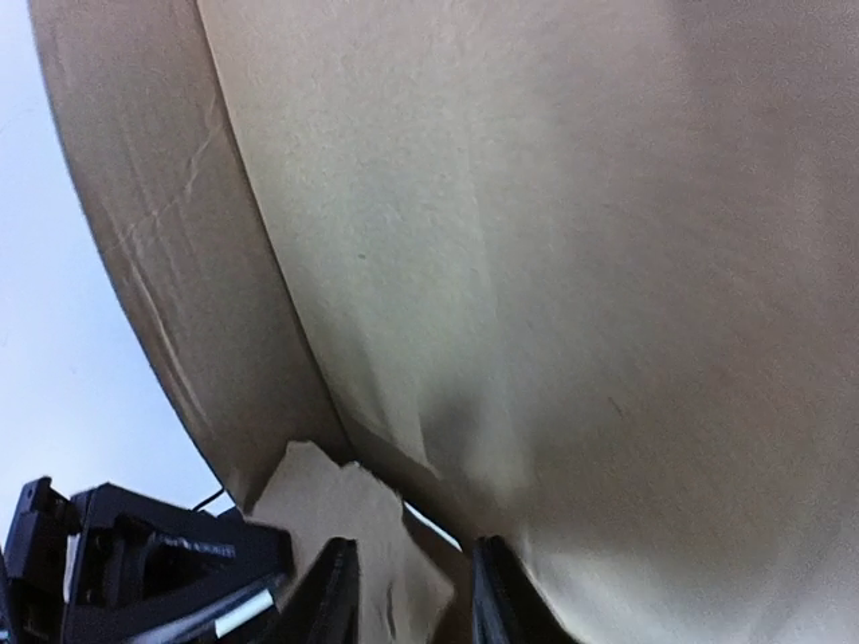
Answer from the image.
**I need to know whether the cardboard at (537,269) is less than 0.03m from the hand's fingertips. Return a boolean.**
False

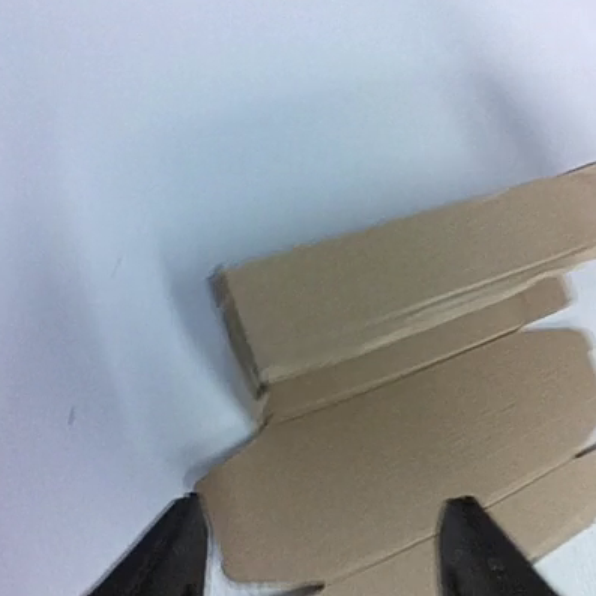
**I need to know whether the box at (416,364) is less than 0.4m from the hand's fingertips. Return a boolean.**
True

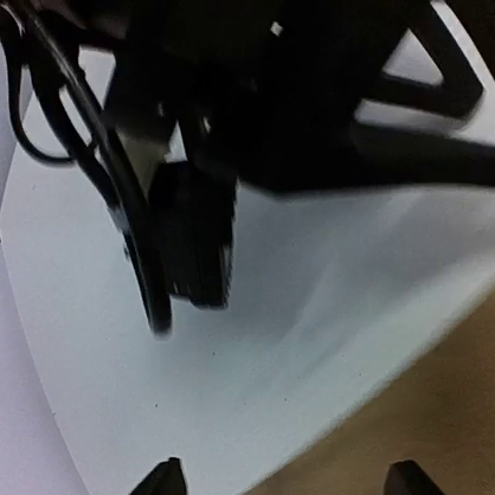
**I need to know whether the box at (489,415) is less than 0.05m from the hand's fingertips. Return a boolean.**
False

